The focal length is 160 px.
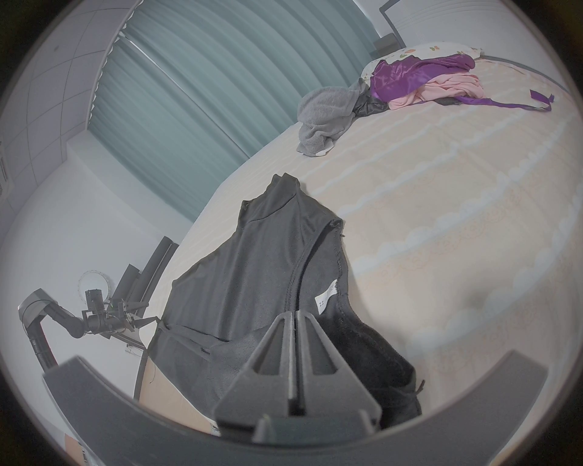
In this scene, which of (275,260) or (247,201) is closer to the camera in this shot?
(275,260)

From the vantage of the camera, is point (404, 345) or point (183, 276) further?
point (183, 276)

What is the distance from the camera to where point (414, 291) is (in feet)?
0.30

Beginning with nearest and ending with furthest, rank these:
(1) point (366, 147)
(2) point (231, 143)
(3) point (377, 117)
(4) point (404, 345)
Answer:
(4) point (404, 345) < (1) point (366, 147) < (3) point (377, 117) < (2) point (231, 143)

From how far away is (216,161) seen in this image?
63.08 inches

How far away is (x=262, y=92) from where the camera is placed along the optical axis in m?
1.08

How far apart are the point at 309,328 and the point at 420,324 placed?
3.04 inches

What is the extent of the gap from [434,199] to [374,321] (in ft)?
0.41

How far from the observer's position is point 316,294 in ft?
0.44

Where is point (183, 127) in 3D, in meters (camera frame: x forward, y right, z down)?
(1.291, -1.153, -1.135)

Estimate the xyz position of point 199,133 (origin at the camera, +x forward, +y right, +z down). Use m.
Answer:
(1.359, -0.967, -1.053)

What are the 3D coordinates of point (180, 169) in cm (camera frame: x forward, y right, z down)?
(167.1, -140.3, -80.6)

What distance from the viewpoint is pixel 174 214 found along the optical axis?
7.111 ft

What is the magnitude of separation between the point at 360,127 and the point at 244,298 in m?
0.41

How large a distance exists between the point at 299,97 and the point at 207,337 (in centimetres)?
162.6

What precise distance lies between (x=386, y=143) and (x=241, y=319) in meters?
0.34

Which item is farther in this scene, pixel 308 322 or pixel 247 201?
pixel 247 201

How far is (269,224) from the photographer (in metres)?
0.27

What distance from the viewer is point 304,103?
351mm

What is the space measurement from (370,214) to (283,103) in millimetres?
1513

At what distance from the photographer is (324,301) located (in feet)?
0.40

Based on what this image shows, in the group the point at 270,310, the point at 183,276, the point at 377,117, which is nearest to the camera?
the point at 270,310

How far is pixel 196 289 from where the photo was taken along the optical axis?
317mm
